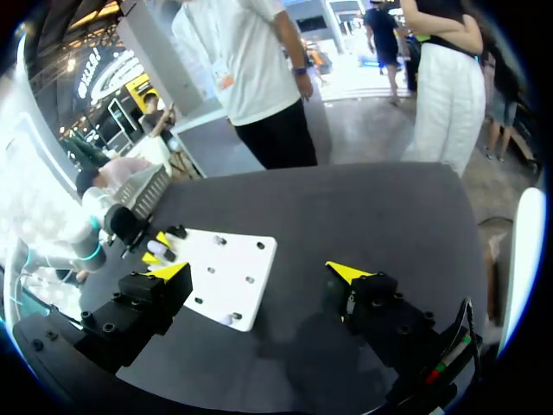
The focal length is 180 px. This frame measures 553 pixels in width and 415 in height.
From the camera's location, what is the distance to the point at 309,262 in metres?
0.26

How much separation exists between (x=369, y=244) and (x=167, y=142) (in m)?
2.24

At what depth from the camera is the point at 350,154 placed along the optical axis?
142.9 centimetres

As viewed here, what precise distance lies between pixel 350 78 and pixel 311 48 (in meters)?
1.13

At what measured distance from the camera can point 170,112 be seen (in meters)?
1.79

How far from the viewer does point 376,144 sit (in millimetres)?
1388

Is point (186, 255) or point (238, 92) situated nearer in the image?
point (186, 255)

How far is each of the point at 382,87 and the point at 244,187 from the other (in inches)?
120.09

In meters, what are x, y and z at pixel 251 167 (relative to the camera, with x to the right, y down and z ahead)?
(-0.144, -0.338, 1.764)

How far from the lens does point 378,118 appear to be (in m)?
1.65

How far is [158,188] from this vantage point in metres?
0.57

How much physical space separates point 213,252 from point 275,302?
15.6cm

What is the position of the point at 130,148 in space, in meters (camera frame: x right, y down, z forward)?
(-4.924, -1.962, 5.150)

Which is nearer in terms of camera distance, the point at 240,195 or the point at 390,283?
the point at 390,283

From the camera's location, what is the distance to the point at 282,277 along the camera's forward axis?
256 mm

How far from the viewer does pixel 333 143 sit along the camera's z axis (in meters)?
1.62

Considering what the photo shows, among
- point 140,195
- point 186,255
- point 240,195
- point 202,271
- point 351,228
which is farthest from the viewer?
point 140,195

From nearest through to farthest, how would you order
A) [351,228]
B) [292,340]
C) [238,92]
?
[292,340] < [351,228] < [238,92]

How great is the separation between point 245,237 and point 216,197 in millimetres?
170

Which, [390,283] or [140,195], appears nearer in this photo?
[390,283]

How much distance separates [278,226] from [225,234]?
0.354ft

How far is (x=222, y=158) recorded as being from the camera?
2.02 metres

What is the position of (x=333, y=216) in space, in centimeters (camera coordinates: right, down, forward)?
(11.3, 2.5, 29.3)
